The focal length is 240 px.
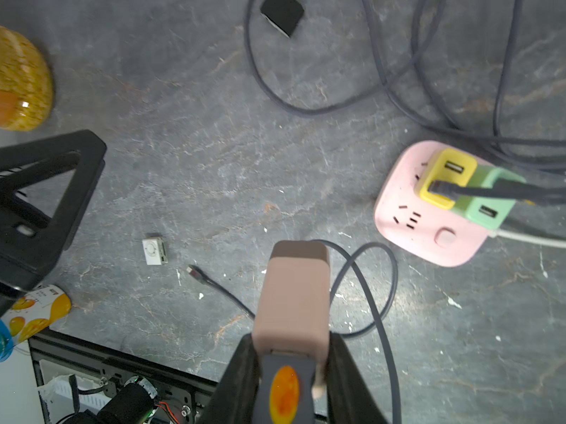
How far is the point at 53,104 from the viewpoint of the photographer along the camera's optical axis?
39.2 cm

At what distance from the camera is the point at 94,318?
45.0 centimetres

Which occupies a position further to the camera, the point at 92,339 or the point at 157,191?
the point at 92,339

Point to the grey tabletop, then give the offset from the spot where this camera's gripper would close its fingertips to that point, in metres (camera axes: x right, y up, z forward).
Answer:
(215, 165), offset (-0.093, 0.108, 0.223)

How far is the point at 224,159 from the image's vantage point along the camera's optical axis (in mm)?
313

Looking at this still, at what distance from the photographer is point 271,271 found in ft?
0.313

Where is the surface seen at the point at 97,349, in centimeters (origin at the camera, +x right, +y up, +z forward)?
(-34.9, -24.3, 46.2)

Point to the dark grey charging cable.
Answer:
(223, 291)

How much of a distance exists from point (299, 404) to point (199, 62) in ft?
1.130

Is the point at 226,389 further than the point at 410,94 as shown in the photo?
No

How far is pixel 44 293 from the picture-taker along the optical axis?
0.440 meters

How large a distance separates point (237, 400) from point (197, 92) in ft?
1.072

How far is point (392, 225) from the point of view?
234 mm

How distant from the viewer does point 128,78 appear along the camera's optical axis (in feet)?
1.112

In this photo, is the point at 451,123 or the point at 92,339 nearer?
the point at 451,123

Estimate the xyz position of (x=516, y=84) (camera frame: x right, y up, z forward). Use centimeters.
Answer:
(21.4, 10.8, 20.8)

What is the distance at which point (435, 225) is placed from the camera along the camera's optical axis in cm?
22.1

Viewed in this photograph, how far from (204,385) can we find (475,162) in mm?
456

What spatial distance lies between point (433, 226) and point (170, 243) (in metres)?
0.346
